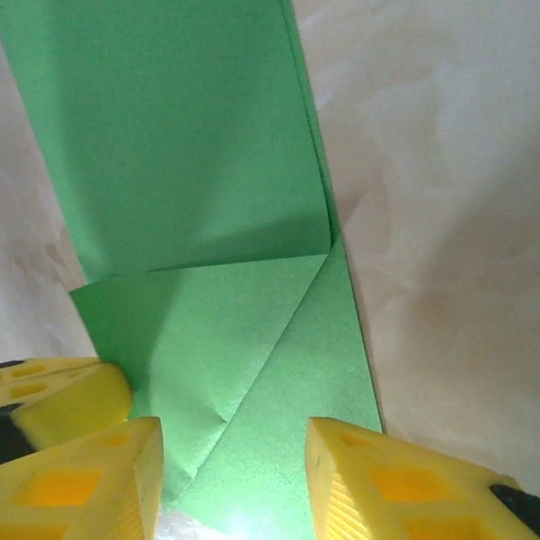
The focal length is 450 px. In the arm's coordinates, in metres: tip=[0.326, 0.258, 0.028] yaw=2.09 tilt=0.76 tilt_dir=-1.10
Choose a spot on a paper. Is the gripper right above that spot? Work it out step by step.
Paper: at (169, 106)
Where the gripper would land: (288, 397)
Offset right in the picture: about -0.036 m
Offset up in the picture: about 0.062 m
Picture right, in the arm's axes = (cos(yaw), sin(yaw)) = (cos(2.09), sin(2.09)) = (-0.496, 0.868)
Picture up, in the arm's axes = (-sin(yaw), cos(yaw)) = (-0.868, -0.496)
Move = offset right * picture right + offset up * picture up = -0.036 * (-0.496, 0.868) + 0.062 * (-0.868, -0.496) = (-0.036, -0.062) m
New position = tip + move = (0.326, 0.258) + (-0.036, -0.062) = (0.290, 0.196) m
Distance to move = sqrt((-0.036)^2 + (-0.062)^2) = 0.072 m
Lined up (within 0.02 m)? 0.072 >= 0.02, so no
